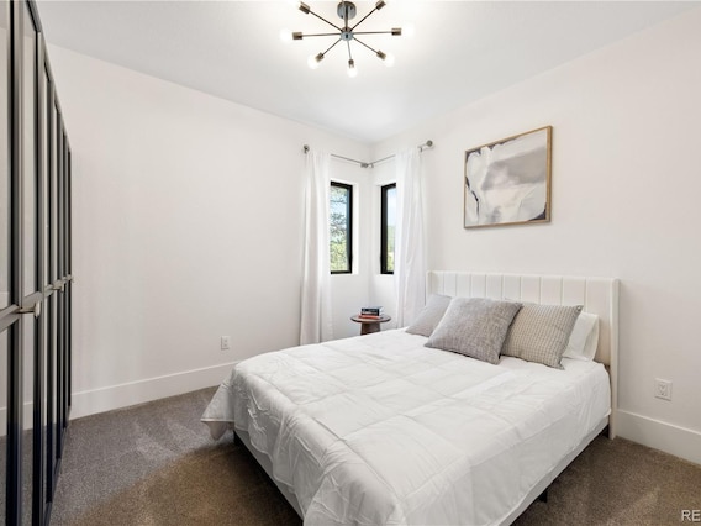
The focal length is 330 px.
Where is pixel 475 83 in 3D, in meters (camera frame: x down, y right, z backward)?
(-1.46, 1.02, -2.65)

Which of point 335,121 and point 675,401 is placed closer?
point 675,401

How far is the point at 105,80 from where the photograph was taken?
8.44 ft

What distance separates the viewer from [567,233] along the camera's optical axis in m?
2.34

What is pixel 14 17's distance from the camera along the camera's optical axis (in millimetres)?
881

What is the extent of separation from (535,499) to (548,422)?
0.36 metres

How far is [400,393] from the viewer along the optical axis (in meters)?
1.56

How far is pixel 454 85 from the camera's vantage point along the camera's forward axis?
8.85ft

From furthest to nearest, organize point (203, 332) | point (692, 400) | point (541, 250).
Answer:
point (203, 332)
point (541, 250)
point (692, 400)

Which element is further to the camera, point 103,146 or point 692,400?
point 103,146

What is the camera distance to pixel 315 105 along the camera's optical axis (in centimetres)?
314

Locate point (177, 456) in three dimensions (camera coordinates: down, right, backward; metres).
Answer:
(1.12, -1.00, -1.98)

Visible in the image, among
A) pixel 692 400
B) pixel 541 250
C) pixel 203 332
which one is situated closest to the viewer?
pixel 692 400

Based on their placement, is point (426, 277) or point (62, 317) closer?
point (62, 317)

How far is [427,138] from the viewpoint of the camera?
11.1ft

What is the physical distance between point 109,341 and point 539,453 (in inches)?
115

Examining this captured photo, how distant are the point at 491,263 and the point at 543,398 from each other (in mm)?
1482

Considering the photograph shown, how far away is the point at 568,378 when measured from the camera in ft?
5.73

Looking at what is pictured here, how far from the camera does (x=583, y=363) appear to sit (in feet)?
6.55

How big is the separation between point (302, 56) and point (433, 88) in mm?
1097

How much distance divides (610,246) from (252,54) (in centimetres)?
278

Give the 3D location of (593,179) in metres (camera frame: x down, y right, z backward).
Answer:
(-0.58, 1.68, -2.22)

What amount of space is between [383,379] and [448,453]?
67 cm
